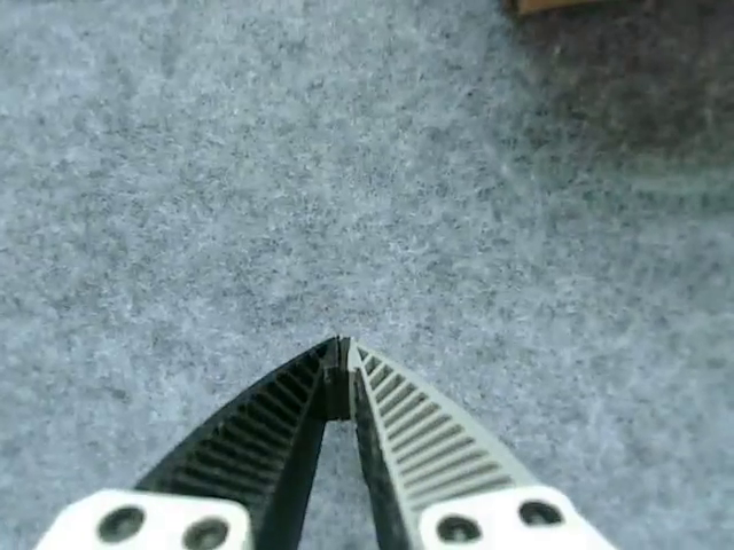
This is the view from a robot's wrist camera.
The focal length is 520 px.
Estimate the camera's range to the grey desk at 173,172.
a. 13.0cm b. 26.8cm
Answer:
a. 13.0cm
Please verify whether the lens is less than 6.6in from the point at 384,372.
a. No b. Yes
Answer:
b. Yes
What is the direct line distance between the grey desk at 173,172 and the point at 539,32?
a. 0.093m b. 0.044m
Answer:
a. 0.093m
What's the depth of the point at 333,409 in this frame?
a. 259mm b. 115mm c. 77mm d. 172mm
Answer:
b. 115mm
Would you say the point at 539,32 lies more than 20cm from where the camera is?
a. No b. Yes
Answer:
a. No
